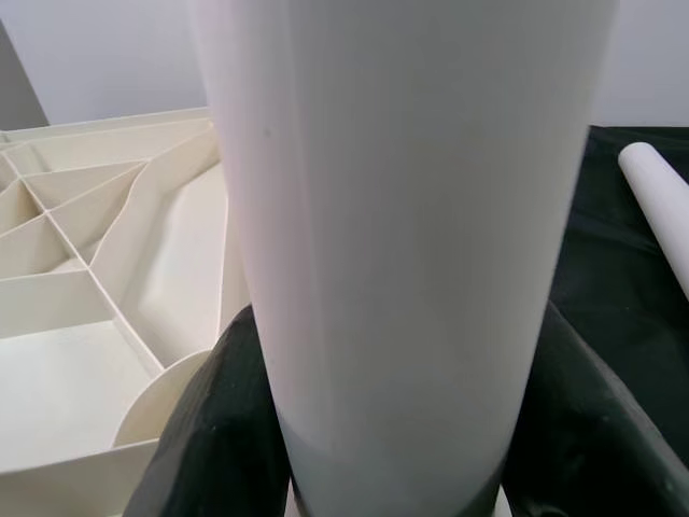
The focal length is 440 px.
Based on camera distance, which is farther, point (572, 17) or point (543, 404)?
point (543, 404)

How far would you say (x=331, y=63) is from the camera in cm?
3.8

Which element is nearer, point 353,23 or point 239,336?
point 353,23

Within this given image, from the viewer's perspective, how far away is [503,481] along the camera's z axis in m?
0.064

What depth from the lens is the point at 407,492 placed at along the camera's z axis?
2.24 inches

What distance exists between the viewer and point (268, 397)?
6.0 cm

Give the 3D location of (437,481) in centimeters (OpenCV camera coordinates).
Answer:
(1.2, 3.0, 5.7)

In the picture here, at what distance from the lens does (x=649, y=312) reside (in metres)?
0.253

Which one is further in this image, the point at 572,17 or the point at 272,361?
the point at 272,361

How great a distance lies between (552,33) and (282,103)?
24mm

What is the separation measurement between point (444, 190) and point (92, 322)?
0.736 ft

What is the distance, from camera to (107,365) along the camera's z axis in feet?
0.632

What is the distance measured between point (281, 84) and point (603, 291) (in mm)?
286

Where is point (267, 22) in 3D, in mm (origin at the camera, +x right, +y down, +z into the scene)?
(-7, -20, 38)

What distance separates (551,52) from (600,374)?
0.043m

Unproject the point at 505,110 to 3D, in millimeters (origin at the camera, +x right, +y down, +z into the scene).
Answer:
(15, -13, 40)

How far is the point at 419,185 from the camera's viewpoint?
0.139 feet

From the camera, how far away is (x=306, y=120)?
0.135ft

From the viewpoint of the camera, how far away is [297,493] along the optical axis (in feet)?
0.213
